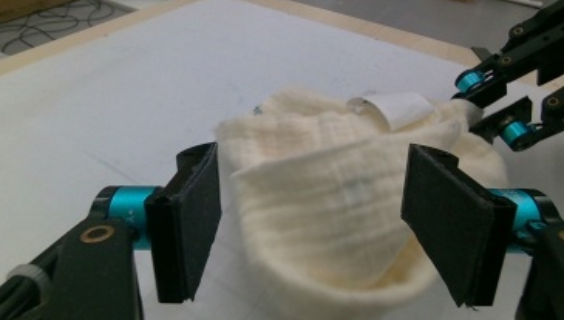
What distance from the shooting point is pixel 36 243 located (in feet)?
0.608

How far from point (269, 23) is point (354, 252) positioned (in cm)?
35.1

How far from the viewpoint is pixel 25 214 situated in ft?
0.651

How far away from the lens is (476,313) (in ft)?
0.575

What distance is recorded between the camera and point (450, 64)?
379mm

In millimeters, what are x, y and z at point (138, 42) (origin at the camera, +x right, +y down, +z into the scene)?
(-159, -130, 365)

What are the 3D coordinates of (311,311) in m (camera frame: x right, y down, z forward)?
(0.013, 0.065, 0.145)

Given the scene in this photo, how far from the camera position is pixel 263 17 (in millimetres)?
437

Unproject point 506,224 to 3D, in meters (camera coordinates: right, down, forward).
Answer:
(0.044, 0.013, 0.066)

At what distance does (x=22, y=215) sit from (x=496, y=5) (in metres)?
3.164

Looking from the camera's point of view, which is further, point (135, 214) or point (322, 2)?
point (322, 2)

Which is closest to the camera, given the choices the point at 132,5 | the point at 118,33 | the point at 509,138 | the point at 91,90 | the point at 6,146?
the point at 509,138

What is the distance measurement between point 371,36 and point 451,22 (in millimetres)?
2141

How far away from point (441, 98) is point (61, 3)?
2.411 m

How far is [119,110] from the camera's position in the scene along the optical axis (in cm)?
27.6

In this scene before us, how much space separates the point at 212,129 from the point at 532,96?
323 mm

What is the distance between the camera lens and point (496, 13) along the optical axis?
2.376 m

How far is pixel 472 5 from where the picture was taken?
8.115 ft

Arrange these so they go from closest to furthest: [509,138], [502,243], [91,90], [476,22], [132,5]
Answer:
[502,243] → [509,138] → [91,90] → [132,5] → [476,22]

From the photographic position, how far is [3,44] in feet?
5.280

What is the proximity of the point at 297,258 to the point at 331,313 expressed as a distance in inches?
1.06

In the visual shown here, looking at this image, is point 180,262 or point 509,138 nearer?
point 180,262

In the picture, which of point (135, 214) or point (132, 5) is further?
point (132, 5)
